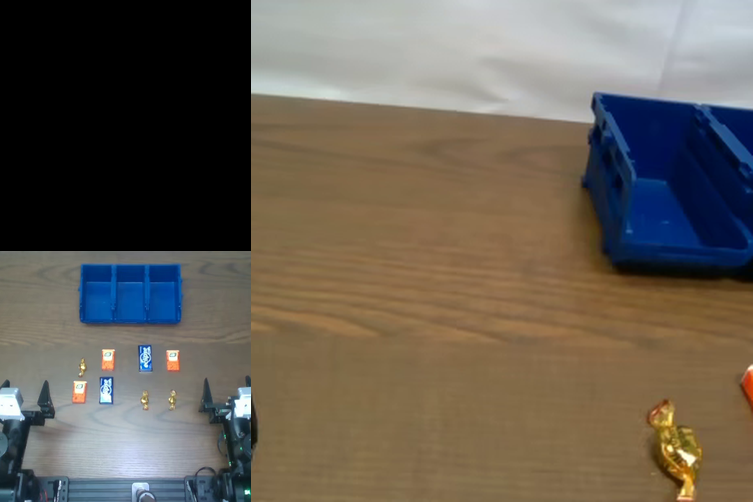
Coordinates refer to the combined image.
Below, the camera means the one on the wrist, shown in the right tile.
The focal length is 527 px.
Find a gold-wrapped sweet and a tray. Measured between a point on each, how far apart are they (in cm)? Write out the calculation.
Gold-wrapped sweet: at (674, 450), depth ≈ 26.2 cm
Tray: at (679, 250), depth ≈ 36.9 cm
Offset across the image ≈ 10.3 cm
Depth offset = 36.9 - 26.2 = 10.7 cm
Distance = √(offset across the image² + depth offset²) = √(10.3² + 10.7²) = 14.9 cm
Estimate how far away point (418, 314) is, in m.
0.336
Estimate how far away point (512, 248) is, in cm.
40.3
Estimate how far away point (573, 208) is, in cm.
46.2
